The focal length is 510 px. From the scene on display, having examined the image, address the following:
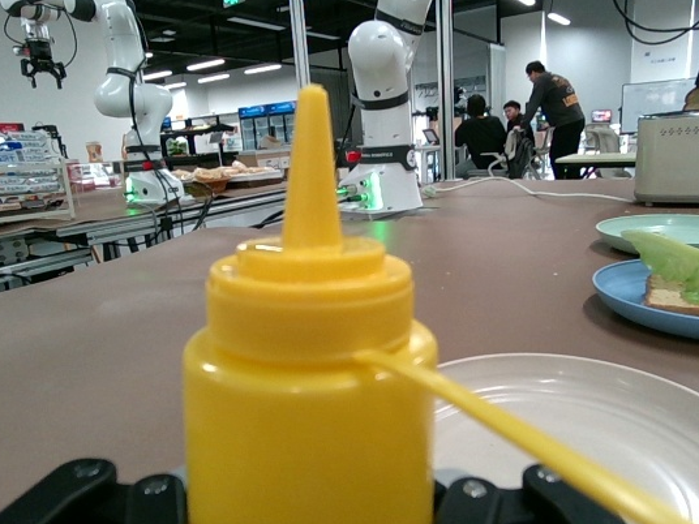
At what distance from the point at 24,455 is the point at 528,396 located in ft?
1.047

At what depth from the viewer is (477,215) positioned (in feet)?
3.353

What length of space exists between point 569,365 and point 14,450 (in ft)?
1.180

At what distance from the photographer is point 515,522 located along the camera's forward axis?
10.0 centimetres

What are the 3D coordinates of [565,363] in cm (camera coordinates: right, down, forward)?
(14.1, 6.6, 32.3)

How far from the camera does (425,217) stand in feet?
3.448

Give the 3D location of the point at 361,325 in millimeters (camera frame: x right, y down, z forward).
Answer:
(2, 11, 86)

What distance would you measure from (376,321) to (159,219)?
1580 mm

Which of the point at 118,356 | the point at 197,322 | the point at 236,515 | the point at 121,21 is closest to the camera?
the point at 236,515

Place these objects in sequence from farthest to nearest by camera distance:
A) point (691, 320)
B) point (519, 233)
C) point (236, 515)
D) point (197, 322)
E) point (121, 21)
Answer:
1. point (121, 21)
2. point (519, 233)
3. point (197, 322)
4. point (691, 320)
5. point (236, 515)

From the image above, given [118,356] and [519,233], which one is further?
[519,233]

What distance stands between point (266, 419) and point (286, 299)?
2.0 centimetres

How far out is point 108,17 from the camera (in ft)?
5.306

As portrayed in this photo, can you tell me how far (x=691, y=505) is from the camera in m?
0.221

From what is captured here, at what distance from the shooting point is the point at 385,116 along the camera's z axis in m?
1.064

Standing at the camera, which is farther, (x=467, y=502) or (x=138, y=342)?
(x=138, y=342)

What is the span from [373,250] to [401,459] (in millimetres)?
38

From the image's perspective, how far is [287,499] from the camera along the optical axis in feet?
0.278

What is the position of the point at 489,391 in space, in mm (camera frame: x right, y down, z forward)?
(90, 84, 322)

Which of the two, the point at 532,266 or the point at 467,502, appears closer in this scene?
the point at 467,502

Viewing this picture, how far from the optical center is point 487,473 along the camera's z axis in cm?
25.5

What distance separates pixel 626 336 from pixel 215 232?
83.4cm

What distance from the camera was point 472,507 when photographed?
0.340ft
